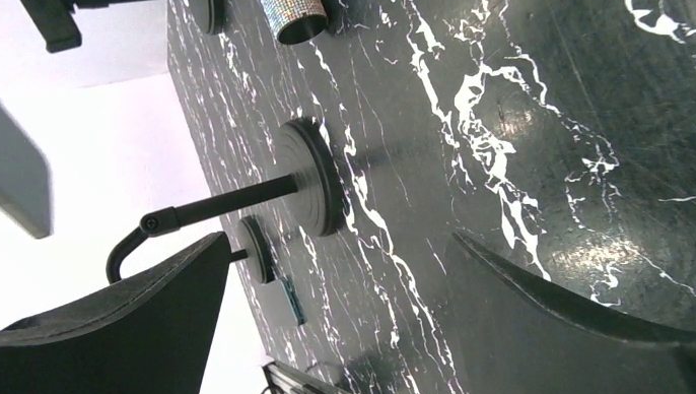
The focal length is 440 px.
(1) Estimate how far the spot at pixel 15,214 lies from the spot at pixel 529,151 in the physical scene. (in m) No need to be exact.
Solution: Estimated: 0.25 m.
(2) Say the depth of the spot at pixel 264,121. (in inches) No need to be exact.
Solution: Approximately 20 in.
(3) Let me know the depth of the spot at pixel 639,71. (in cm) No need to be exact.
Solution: Its depth is about 14 cm.
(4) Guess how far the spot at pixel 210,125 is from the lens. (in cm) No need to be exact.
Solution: Estimated at 78 cm.
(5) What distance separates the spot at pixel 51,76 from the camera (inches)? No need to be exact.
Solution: Roughly 36 in.
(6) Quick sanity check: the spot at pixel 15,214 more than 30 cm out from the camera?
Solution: Nope.
